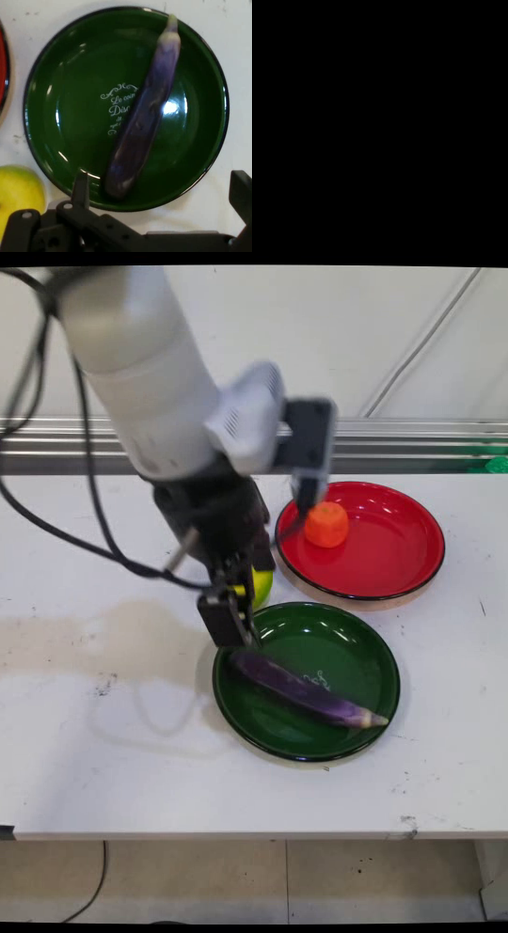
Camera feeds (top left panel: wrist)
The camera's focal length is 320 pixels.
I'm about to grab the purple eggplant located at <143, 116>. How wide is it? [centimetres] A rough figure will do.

About 3 centimetres across.

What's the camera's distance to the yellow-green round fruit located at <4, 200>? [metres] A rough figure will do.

Depth: 0.33 metres.

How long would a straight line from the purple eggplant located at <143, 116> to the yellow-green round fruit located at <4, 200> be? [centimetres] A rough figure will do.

I get 17 centimetres.

